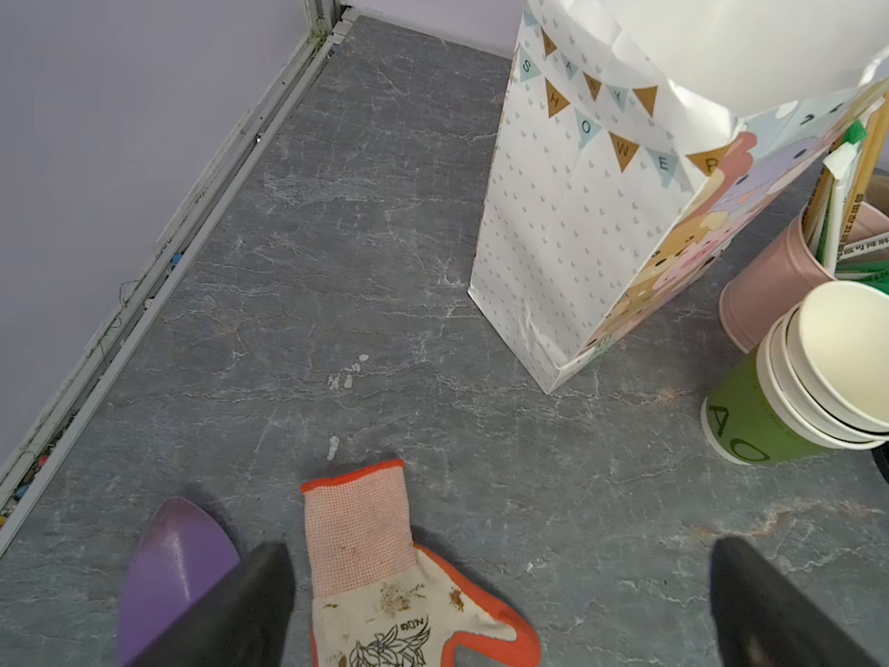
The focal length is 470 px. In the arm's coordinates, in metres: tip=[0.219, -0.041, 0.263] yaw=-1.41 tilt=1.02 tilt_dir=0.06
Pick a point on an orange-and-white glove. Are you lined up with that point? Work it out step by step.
Orange-and-white glove: at (401, 608)
Going straight down, the gripper lands at: (429, 594)
Error right in the picture ≈ -0.016 m
Error up in the picture ≈ -0.006 m
Picture right, in the arm's axes = (cos(yaw), sin(yaw)) = (cos(-1.41), sin(-1.41)) = (0.160, -0.987)
Picture up, in the arm's axes = (-sin(yaw), cos(yaw)) = (0.987, 0.160)
Move = error right × picture right + error up × picture up = -0.016 × (0.160, -0.987) + (-0.006) × (0.987, 0.160) = (-0.008, 0.015) m
New position = tip + move = (0.219, -0.041) + (-0.008, 0.015) = (0.211, -0.026) m
Distance to move = √((-0.008)² + 0.015²) = 0.017 m
Lined up (within 0.02 m)? 0.017 < 0.02, so yes
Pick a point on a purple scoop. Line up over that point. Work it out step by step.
Purple scoop: at (185, 555)
Going straight down, the gripper lands at: (429, 594)
Error right in the picture ≈ -0.152 m
Error up in the picture ≈ 0.021 m
Picture right, in the arm's axes = (cos(yaw), sin(yaw)) = (cos(-1.41), sin(-1.41)) = (0.160, -0.987)
Picture up, in the arm's axes = (-sin(yaw), cos(yaw)) = (0.987, 0.160)
Move = error right × picture right + error up × picture up = -0.152 × (0.160, -0.987) + 0.021 × (0.987, 0.160) = (-0.004, 0.153) m
New position = tip + move = (0.219, -0.041) + (-0.004, 0.153) = (0.215, 0.112) m
Distance to move = √((-0.004)² + 0.153²) = 0.153 m
Lined up before the move (within 0.02 m)? 0.153 ≥ 0.02, so no
